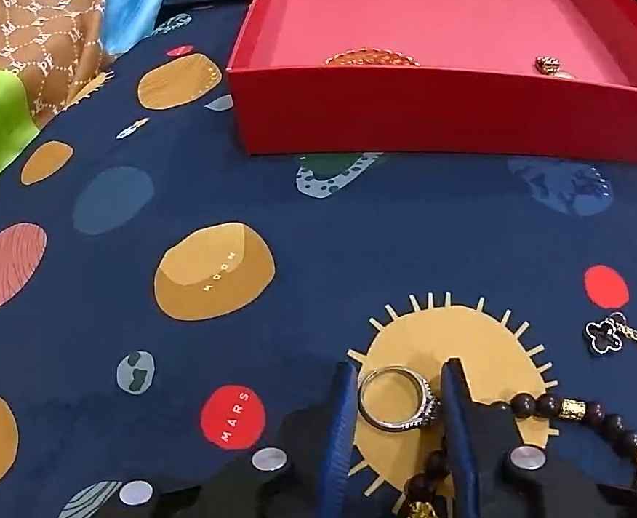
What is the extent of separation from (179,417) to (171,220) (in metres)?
0.085

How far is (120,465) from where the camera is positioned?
0.114 m

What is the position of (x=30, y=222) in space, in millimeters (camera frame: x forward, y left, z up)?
(186, 143, 17)

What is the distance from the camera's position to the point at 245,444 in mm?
118

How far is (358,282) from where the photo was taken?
151mm

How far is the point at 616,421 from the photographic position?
10.6 cm

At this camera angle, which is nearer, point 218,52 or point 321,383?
point 321,383

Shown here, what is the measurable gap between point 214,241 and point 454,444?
117 mm

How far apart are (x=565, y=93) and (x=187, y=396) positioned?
0.181 meters

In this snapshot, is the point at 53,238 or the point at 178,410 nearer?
the point at 178,410

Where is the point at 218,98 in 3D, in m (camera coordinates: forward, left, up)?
(0.239, 0.059, 0.090)

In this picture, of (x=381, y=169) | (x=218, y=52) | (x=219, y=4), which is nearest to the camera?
(x=381, y=169)

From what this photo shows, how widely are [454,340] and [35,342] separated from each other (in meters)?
0.151

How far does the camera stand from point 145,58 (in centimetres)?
29.8

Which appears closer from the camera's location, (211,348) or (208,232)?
(211,348)

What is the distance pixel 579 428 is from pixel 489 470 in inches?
2.46

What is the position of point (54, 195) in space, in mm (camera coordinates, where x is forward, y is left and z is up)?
(198, 136, 31)

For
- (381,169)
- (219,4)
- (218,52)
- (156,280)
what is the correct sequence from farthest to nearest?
(219,4) > (218,52) > (381,169) > (156,280)

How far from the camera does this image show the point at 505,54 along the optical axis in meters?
0.240

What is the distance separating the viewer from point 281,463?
77 millimetres

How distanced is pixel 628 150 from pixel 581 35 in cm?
14.1

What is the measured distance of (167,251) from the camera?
0.167 meters

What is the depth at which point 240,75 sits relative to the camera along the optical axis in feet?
0.534
